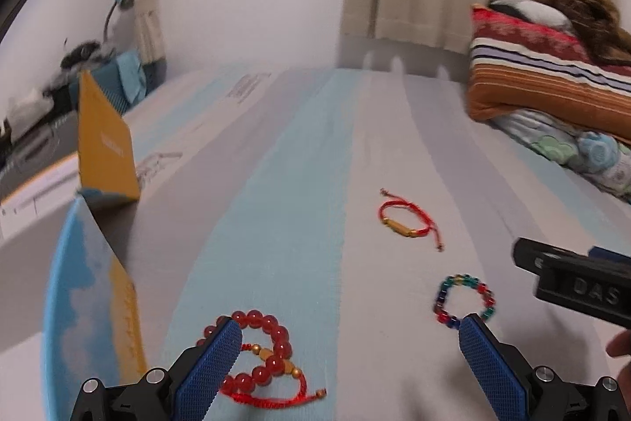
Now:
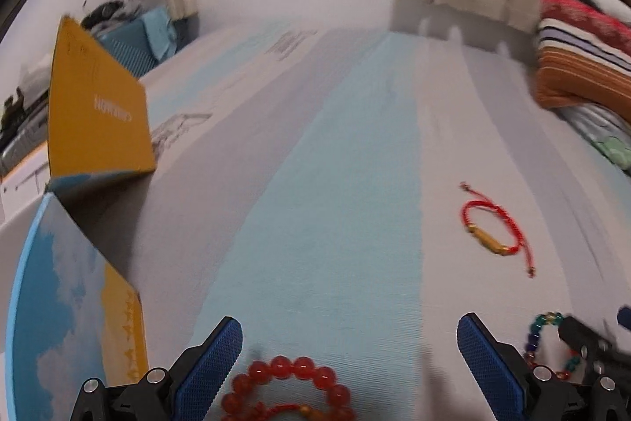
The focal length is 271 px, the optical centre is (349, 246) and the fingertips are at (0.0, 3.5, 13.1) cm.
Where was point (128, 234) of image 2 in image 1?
[123, 245]
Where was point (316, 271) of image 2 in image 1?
[265, 258]
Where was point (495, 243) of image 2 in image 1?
[405, 229]
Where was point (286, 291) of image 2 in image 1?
[244, 272]
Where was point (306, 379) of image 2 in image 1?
[257, 326]
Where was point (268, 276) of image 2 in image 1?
[231, 264]
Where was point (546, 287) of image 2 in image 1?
[455, 257]
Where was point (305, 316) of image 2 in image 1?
[257, 286]
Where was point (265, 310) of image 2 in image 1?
[229, 285]
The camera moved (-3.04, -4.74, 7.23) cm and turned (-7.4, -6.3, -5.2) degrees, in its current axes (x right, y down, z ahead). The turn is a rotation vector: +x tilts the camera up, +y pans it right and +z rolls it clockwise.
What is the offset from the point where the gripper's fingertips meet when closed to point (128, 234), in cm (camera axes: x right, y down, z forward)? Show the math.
Same point in image 1: (123, 245)
Lens distortion: too large to triangulate
Estimated depth: about 20.4 cm
Right of the camera: about -22.1 cm
Down from the camera: about -1.1 cm
From the fingertips = (right, down, depth) - fingertips = (-22.1, -1.1, 20.4) - (0.0, 3.5, 13.1) = (-22.1, -4.6, 7.3) cm
Between the fingers? no
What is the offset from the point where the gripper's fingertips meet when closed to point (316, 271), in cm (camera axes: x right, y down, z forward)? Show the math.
Same point in image 1: (265, 258)
Lens distortion: small
Without the rotation = (265, 258) rotated by (7.4, 6.3, 5.2) degrees = (297, 217)
Disparity in y = 217 - 271 = -54 px
Pixels from centre = 217 - 246 = -29 px
Depth = (focal length * move down - pixels from centre * move ahead) / disparity = (271 * (-4.74) - (-29) * 7.23) / (-54) = (-1284.54 - (-209.67)) / (-54) = -1074.87 / (-54) = 19.9 cm
Right of the camera = (x - centre x) * depth / focal length = (316 - 349) * 19.9 / 271 = -2.4 cm
Down from the camera = (y - centre y) * depth / focal length = (271 - 246) * 19.9 / 271 = 1.8 cm
From the fingertips = (right, down, depth) - fingertips = (-2.4, 1.8, 19.9) - (0.0, 3.5, 13.1) = (-2.4, -1.7, 6.8) cm
Between the fingers? no
